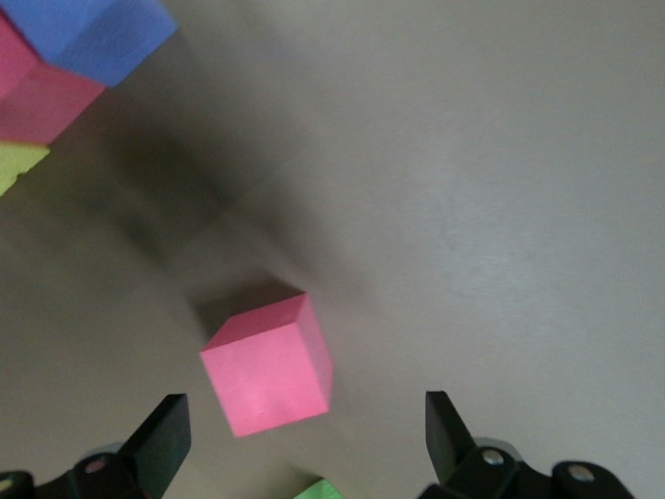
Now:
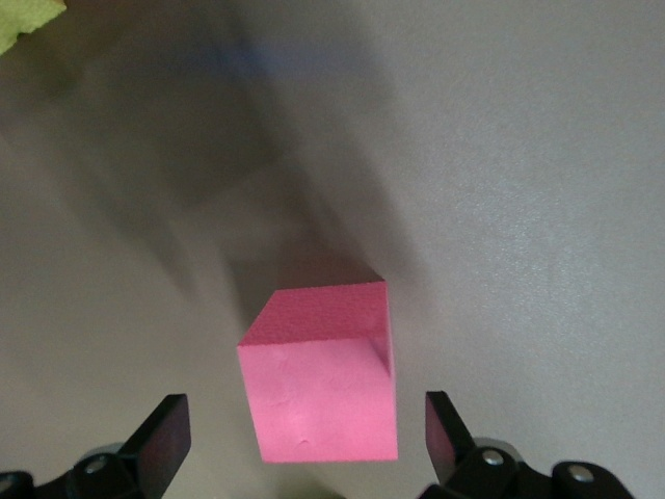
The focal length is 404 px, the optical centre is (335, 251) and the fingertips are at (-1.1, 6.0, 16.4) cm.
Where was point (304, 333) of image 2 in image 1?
[246, 334]
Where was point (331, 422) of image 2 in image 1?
[276, 394]
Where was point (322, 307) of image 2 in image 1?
[259, 317]
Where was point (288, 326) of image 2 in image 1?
[234, 333]
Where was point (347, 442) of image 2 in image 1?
[290, 407]
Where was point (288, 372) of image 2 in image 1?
[238, 363]
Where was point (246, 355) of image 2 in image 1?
[207, 357]
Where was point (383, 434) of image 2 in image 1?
[313, 394]
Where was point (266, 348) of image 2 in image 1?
[220, 349]
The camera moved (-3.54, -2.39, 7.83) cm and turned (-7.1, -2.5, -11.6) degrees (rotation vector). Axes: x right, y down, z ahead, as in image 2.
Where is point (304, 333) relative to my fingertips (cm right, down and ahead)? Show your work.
In image 1: (246, 334)
Lens distortion: small
With the camera's turn undone = (246, 334) rotated by (7.1, 2.5, 11.6) degrees = (256, 265)
Shift in y = 265 - 333 = -68 px
Pixels from centre = 265 - 251 = 14 px
Depth = (focal length * move down - pixels from centre * move ahead) / shift = (404 * (-2.39) - 14 * 7.83) / (-68) = (-965.56 - 109.62) / (-68) = -1075.18 / (-68) = 15.8 cm
Right of the camera = (x - centre x) * depth / focal length = (304 - 335) * 15.8 / 404 = -1.2 cm
Down from the camera = (y - centre y) * depth / focal length = (333 - 251) * 15.8 / 404 = 3.2 cm
From the fingertips = (right, down, depth) - fingertips = (-1.2, 3.2, 15.8) - (-1.1, 6.0, 16.4) = (-0.1, -2.8, -0.6) cm
If I closed now, would that point be between the fingertips? no
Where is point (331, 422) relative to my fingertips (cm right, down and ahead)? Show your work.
In image 1: (276, 394)
Lens distortion: small
With the camera's turn undone = (276, 394) rotated by (7.1, 2.5, 11.6) degrees = (274, 327)
Shift in y = 327 - 422 = -95 px
Pixels from centre = 327 - 251 = 76 px
Depth = (focal length * move down - pixels from centre * move ahead) / shift = (404 * (-2.39) - 76 * 7.83) / (-95) = (-965.56 - 595.08) / (-95) = -1560.64 / (-95) = 16.4 cm
Right of the camera = (x - centre x) * depth / focal length = (331 - 335) * 16.4 / 404 = -0.2 cm
Down from the camera = (y - centre y) * depth / focal length = (422 - 251) * 16.4 / 404 = 6.9 cm
From the fingertips = (right, down, depth) - fingertips = (-0.2, 6.9, 16.4) - (-1.1, 6.0, 16.4) = (0.9, 0.9, 0.0) cm
If I closed now, would that point be between the fingertips? maybe
